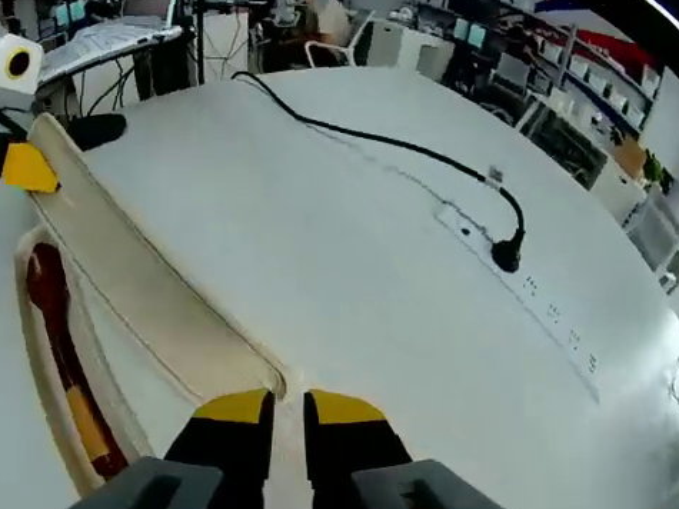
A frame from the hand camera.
Operator: How far into the scene is the point at 59,418, counting from the camera in inches? Answer in JSON.
Robot: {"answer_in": 3.9}
Operator: How long would a straight line from the point at 438,272 to the point at 439,371 be in inches? Answer in JSON.
Robot: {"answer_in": 3.6}
Operator: dist the point at 373,378 to the point at 59,418 in inches? Answer in JSON.
Robot: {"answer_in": 8.1}
